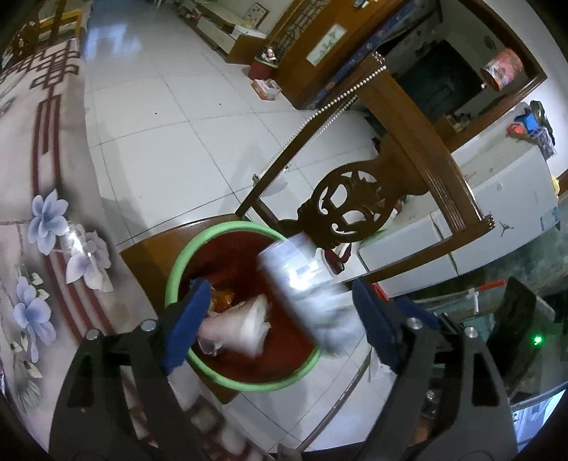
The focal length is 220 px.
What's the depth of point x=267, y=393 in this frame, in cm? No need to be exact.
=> 77 centimeters
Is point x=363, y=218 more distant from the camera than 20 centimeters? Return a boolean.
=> True
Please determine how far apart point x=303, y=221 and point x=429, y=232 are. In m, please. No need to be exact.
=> 1.02 meters
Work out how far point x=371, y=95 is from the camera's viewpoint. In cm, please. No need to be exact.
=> 34 centimeters
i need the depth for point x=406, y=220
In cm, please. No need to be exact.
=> 130 centimeters
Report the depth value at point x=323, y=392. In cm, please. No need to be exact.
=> 90 centimeters
